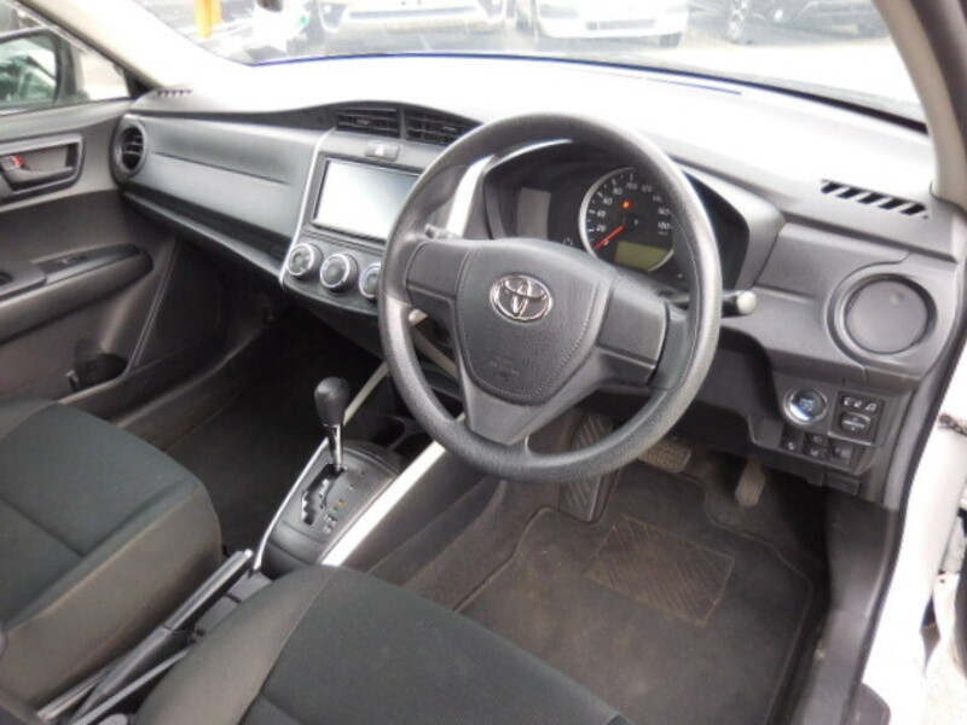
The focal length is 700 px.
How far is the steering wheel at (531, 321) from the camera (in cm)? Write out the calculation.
Opposite edges: (549, 112), (549, 483)
True size ≈ 38.9 cm
Size in the image = 483 - 112 = 371 px
Distance = focal length · true size / size in the image = 700 · 38.9 / 371 = 73.4 cm
